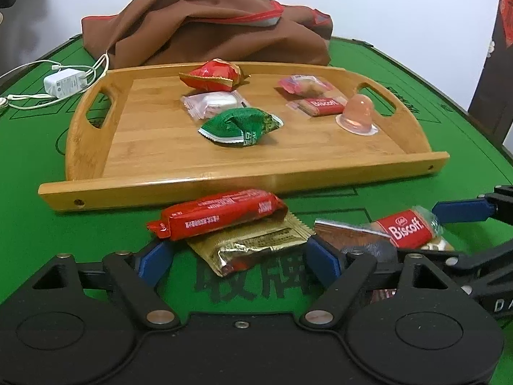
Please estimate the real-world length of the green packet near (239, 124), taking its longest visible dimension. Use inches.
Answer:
around 2.8in
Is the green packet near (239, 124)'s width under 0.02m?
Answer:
no
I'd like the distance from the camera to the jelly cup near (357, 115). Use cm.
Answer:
around 26.9cm
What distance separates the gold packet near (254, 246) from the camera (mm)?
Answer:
around 155mm
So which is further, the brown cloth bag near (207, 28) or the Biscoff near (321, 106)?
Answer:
the brown cloth bag
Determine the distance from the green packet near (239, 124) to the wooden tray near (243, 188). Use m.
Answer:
around 0.062m
